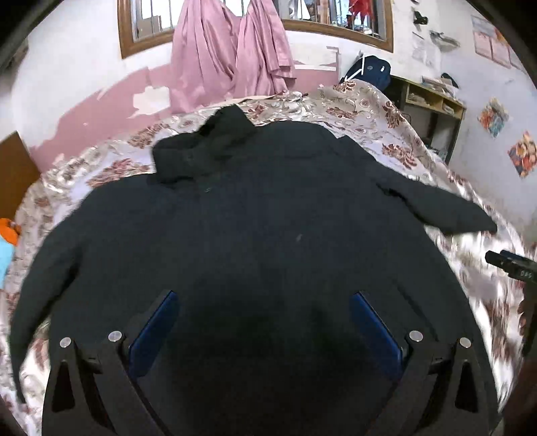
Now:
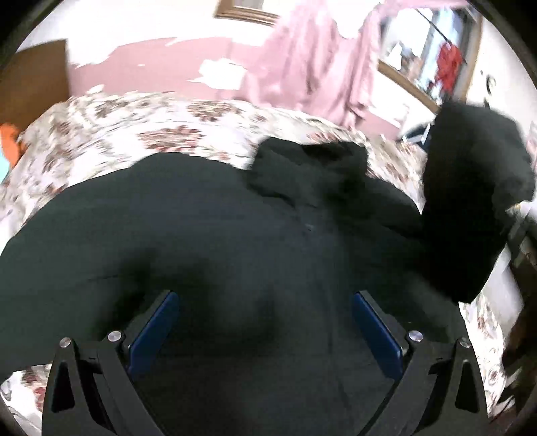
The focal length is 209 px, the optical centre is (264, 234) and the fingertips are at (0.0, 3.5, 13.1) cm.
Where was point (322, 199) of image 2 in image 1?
[213, 164]
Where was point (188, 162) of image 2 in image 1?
[112, 185]
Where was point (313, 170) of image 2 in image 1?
[200, 145]
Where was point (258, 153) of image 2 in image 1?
[156, 157]
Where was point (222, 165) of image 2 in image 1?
[137, 176]
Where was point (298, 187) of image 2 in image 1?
[191, 165]
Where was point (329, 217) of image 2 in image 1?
[221, 175]
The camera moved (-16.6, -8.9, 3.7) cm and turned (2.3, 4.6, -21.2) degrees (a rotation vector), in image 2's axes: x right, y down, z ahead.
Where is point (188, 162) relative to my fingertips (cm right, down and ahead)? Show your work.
In image 1: (112, 185)
Lens distortion: too large to triangulate
Depth by eye ≈ 27.1 cm
Right of the camera ≈ -10.8 cm
Down from the camera ≈ -10.3 cm
Offset = (right, down, depth) - fingertips = (-10.8, -10.3, 27.1) - (0.0, 3.5, 13.1) = (-10.8, -13.8, 14.0) cm
If I closed now, would that point be between the fingertips? no
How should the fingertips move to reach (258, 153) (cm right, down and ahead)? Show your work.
In image 1: (156, 157)
Lens distortion: too large to triangulate
Depth by eye ≈ 31.1 cm
Right of the camera ≈ -1.0 cm
Down from the camera ≈ -12.7 cm
Offset = (right, down, depth) - fingertips = (-1.0, -12.7, 31.1) - (0.0, 3.5, 13.1) = (-1.0, -16.2, 18.0) cm
If I closed now, would that point be between the fingertips? no
